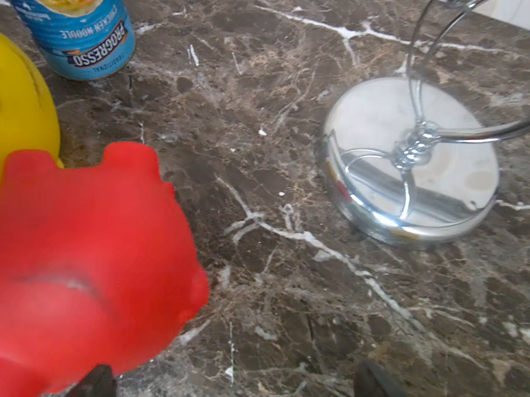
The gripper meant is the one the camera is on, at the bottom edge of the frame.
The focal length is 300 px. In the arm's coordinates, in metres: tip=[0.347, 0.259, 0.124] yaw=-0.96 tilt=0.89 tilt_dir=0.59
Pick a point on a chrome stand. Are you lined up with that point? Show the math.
Chrome stand: pixel (409, 155)
Spot straight below the gripper: (230, 368)
Gap right in the picture ≈ 0.137 m
Gap up in the picture ≈ 0.142 m
Picture right, in the arm's axes = (cos(yaw), sin(yaw)) = (cos(-0.96), sin(-0.96)) = (0.574, -0.819)
Picture up, in the arm's axes = (-sin(yaw), cos(yaw)) = (0.819, 0.574)
Move = gap right × picture right + gap up × picture up = 0.137 × (0.574, -0.819) + 0.142 × (0.819, 0.574) = (0.195, -0.031) m
New position = tip + move = (0.347, 0.259) + (0.195, -0.031) = (0.542, 0.228) m
Length of the move = √(0.195² + (-0.031)²) = 0.197 m
Lined up (within 0.02 m)? 0.197 ≥ 0.02, so no
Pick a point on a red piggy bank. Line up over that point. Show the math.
Red piggy bank: pixel (74, 277)
Spot straight below the gripper: (230, 368)
Gap right in the picture ≈ -0.064 m
Gap up in the picture ≈ 0.033 m
Picture right, in the arm's axes = (cos(yaw), sin(yaw)) = (cos(-0.96), sin(-0.96)) = (0.574, -0.819)
Picture up, in the arm's axes = (-sin(yaw), cos(yaw)) = (0.819, 0.574)
Move = gap right × picture right + gap up × picture up = -0.064 × (0.574, -0.819) + 0.033 × (0.819, 0.574) = (-0.010, 0.071) m
New position = tip + move = (0.347, 0.259) + (-0.010, 0.071) = (0.337, 0.330) m
Length of the move = √((-0.010)² + 0.071²) = 0.072 m
Lined up already (within 0.02 m)? 0.072 ≥ 0.02, so no
